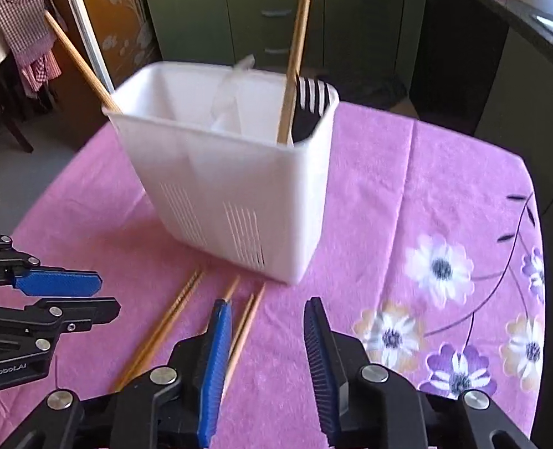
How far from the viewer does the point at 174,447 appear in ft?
0.208

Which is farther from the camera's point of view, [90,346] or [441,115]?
[441,115]

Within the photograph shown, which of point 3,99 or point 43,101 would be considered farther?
point 43,101

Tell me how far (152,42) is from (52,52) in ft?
2.080

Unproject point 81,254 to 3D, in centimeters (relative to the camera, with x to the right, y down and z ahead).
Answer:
(-20.3, 3.1, 31.4)

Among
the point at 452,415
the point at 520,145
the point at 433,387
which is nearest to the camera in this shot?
the point at 452,415

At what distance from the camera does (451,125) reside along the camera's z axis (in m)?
1.109

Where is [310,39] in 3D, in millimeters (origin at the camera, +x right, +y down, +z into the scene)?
(182, -953, 1567)

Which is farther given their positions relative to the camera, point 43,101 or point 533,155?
point 43,101

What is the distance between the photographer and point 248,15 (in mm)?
1457

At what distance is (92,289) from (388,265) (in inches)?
9.44

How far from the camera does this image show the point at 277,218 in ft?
0.684

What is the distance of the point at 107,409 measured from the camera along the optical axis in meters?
0.067

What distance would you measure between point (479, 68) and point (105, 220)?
1065mm

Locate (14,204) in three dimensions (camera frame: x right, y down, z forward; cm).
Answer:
(-133.3, -10.8, 136.8)

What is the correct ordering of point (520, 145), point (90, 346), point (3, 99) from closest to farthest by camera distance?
point (90, 346)
point (520, 145)
point (3, 99)

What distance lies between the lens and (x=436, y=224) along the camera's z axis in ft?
1.036

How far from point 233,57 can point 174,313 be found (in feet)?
5.590

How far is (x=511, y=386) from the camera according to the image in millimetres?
214

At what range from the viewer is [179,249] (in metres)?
0.313

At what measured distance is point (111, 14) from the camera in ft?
3.620

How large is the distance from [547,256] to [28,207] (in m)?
1.973

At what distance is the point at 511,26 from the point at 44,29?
1.491 m
